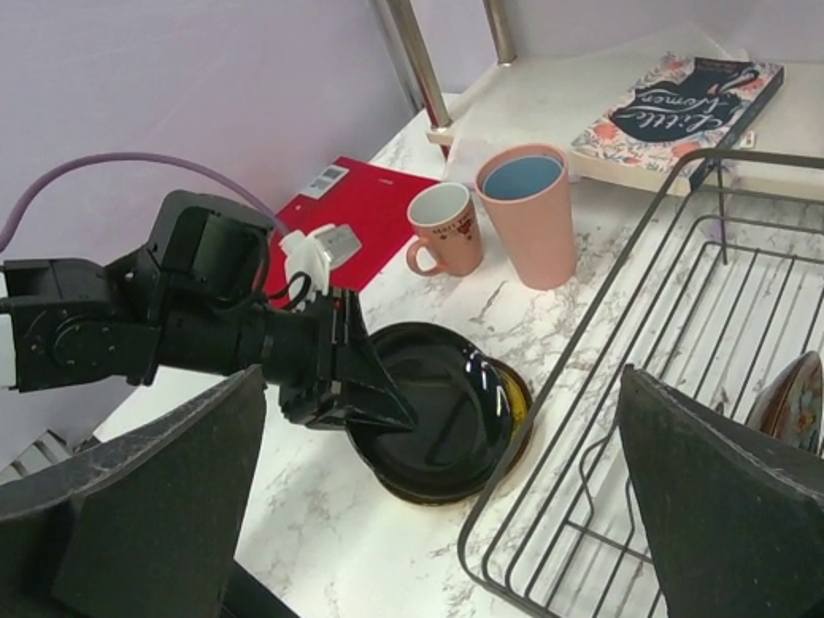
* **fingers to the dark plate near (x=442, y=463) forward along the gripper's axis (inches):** 5.7
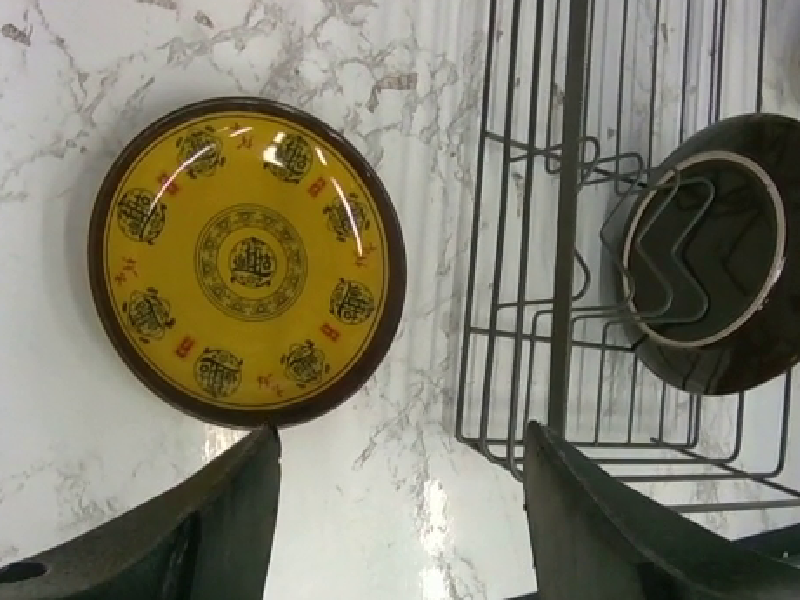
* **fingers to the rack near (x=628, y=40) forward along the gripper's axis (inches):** 15.1
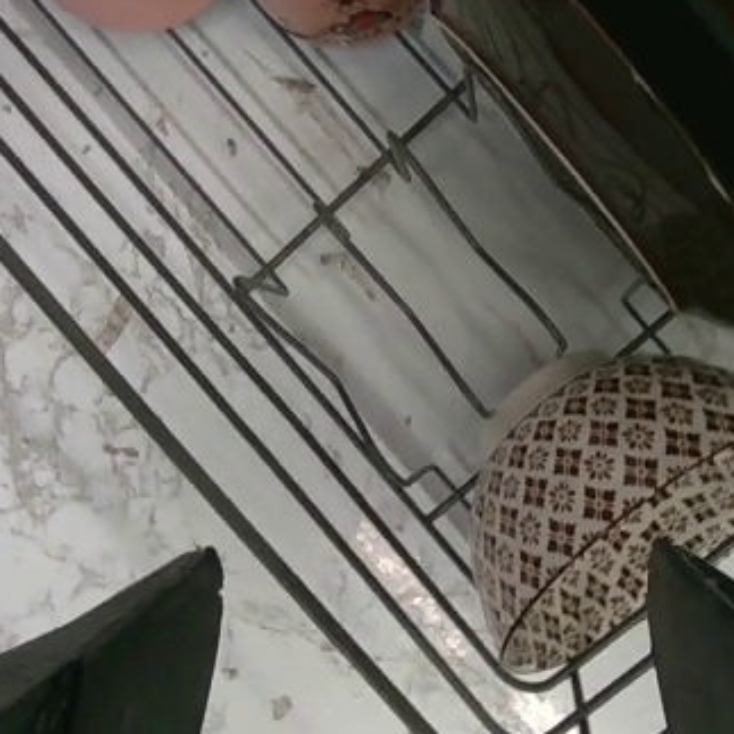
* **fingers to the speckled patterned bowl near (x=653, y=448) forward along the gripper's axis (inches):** 2.3
